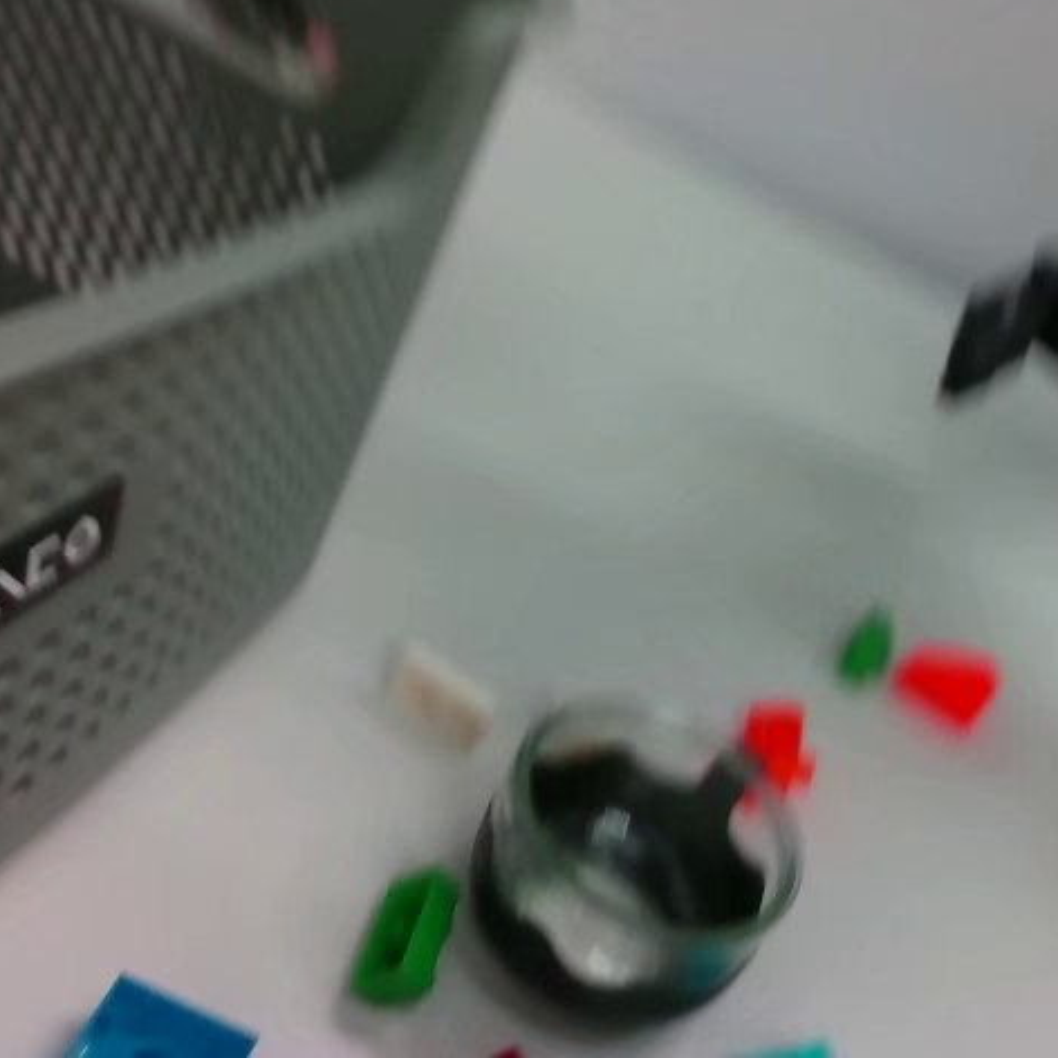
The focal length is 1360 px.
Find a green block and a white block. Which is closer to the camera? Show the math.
Green block: pixel (409, 935), depth ≈ 31.9 cm
White block: pixel (440, 691), depth ≈ 38.7 cm
Comparison: 31.9 < 38.7
Closer to the camera: green block
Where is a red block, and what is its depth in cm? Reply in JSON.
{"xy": [772, 743], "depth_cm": 41.9}
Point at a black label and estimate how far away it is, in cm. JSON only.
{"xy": [10, 590], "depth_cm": 23.3}
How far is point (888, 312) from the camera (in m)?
0.773
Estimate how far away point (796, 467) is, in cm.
59.0
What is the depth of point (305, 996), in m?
0.310
